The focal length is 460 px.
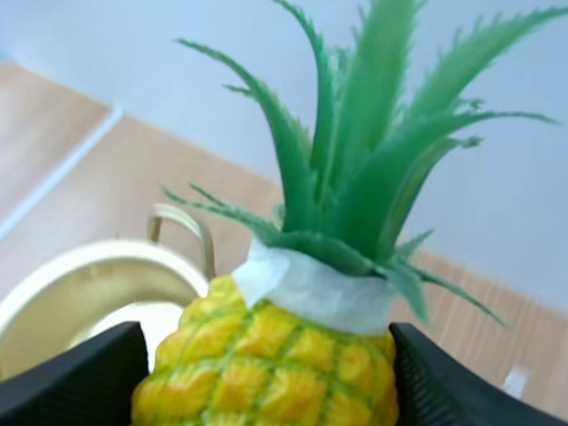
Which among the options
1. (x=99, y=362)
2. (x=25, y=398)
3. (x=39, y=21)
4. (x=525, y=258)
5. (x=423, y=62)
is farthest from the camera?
(x=39, y=21)

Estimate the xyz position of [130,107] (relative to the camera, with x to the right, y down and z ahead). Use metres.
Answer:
(-0.161, -0.112, 0.499)

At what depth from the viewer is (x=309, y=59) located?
0.280m

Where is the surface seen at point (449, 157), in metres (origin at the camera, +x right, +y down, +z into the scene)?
(0.103, -0.034, 0.280)

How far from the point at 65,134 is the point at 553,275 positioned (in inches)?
18.83

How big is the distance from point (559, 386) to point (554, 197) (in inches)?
5.45

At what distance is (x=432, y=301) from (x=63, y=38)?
42.3 centimetres

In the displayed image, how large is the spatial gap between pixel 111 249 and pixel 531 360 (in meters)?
0.303

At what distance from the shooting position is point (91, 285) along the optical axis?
1.045ft

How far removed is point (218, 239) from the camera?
15.84 inches

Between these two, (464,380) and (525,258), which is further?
(525,258)

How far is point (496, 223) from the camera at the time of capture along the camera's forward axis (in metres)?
0.301

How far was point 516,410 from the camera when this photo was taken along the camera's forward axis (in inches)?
2.75

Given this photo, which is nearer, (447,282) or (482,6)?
(482,6)

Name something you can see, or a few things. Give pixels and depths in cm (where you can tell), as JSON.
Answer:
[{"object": "pineapple", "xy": [275, 397]}, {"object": "pot", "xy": [69, 308], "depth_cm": 31.8}]

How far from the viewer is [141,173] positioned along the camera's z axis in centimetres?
45.5

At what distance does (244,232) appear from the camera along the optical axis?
1.317 feet

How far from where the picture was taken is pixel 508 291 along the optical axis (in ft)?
1.095
